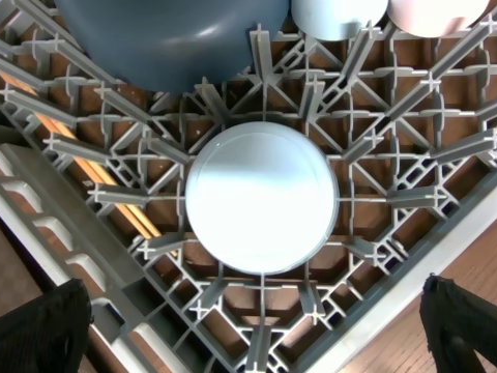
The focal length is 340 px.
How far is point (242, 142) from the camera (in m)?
0.22
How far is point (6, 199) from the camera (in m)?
0.23
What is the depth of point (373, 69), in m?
0.30
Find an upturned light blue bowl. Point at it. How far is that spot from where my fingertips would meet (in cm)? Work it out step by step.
Where the fingertips would meet: at (247, 308), depth ≈ 9.5 cm
Upturned light blue bowl: at (262, 197), depth ≈ 21.9 cm
Forward = object depth − fingertip depth = 21.9 − 9.5 = 12.4 cm
Right of the fingertips ≈ 0.9 cm
Down from the fingertips ≈ -2.7 cm
Total distance = √(forward² + right² + down²) = √(12.4² + 0.9² + (-2.7)²) = 12.7 cm
